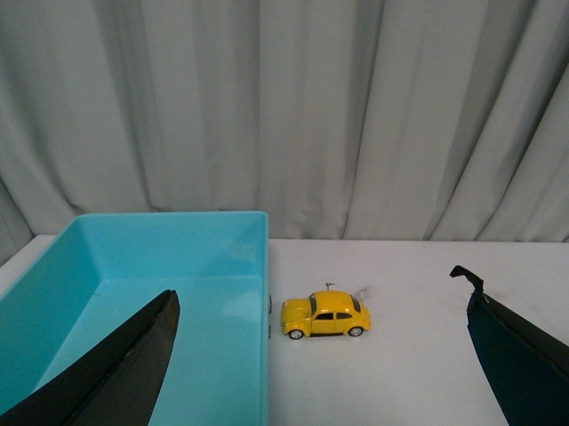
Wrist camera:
Which is nearer to the fingers' tips: the toy @ x=331, y=311 or the turquoise bin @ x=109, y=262? the toy
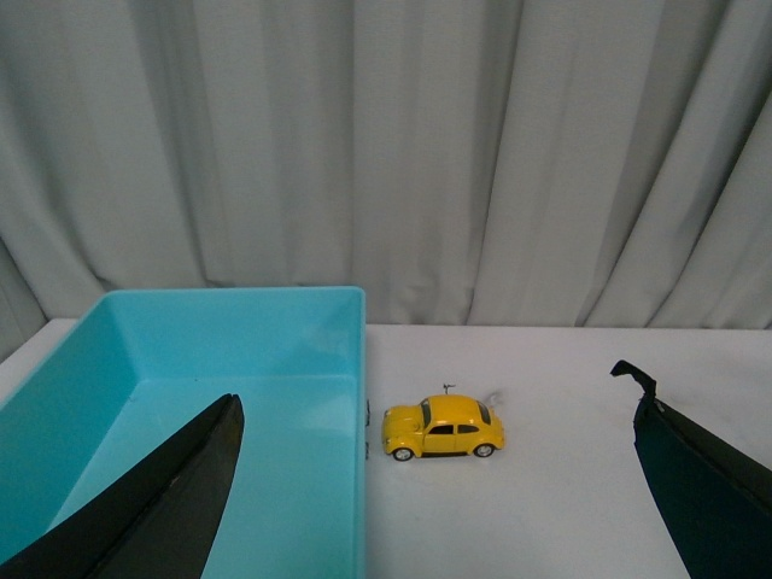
Which is nearer to the fingers' tips: the toy @ x=451, y=425 or the turquoise bin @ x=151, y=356? the toy
